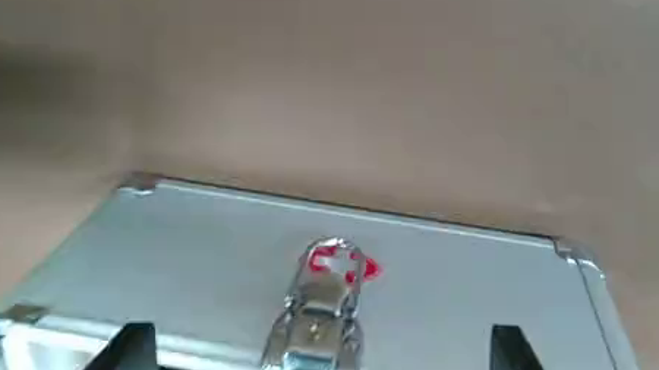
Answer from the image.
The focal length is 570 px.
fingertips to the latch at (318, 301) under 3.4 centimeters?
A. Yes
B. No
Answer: B
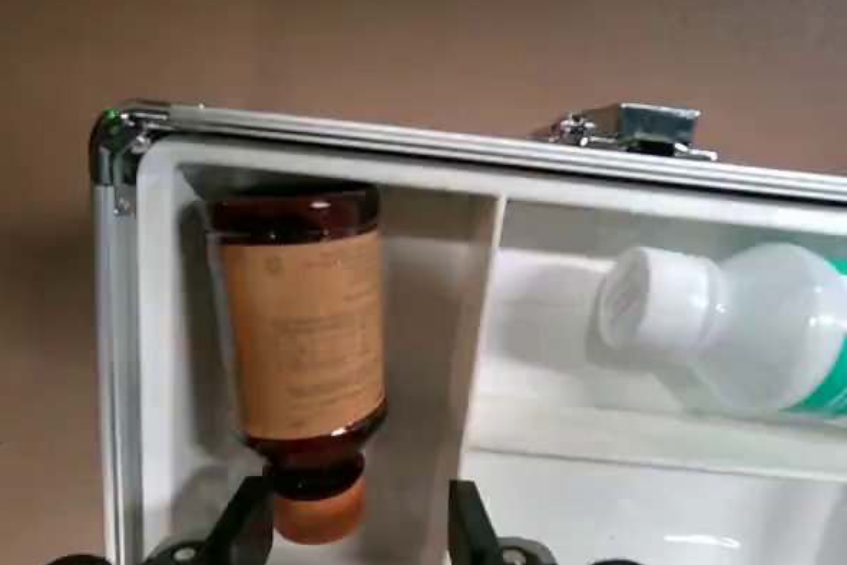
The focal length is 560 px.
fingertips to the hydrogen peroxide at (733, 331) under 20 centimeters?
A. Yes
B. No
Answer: A
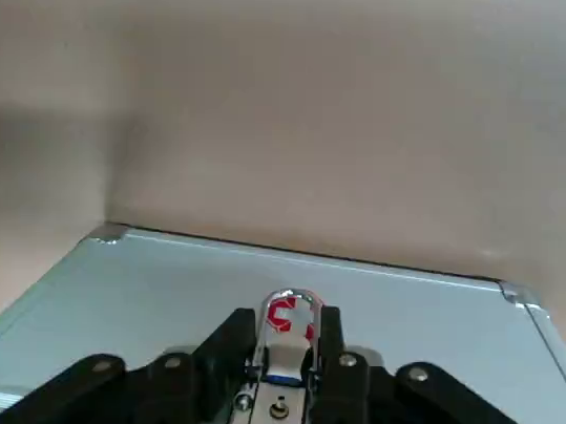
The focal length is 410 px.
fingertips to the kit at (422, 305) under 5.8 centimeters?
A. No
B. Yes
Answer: A
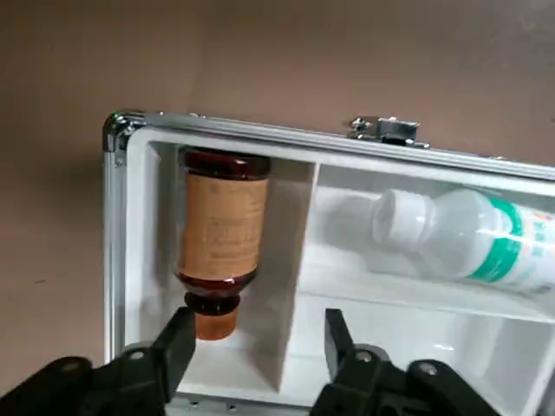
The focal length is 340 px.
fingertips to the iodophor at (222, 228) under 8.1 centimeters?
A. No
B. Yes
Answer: B
